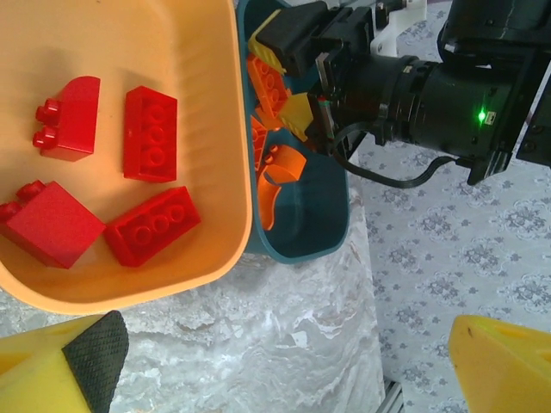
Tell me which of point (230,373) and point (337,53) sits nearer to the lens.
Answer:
point (337,53)
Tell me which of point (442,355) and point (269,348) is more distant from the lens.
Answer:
point (442,355)
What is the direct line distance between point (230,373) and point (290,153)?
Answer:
about 9.0 inches
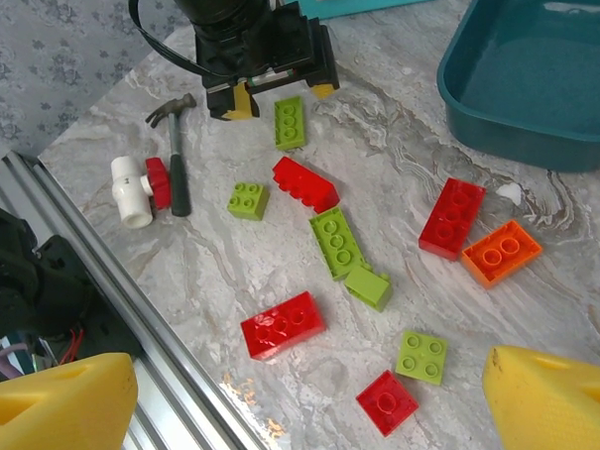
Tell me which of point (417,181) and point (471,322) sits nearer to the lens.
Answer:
point (471,322)
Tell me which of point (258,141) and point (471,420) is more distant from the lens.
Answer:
point (258,141)
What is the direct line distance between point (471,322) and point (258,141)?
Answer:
about 11.2 inches
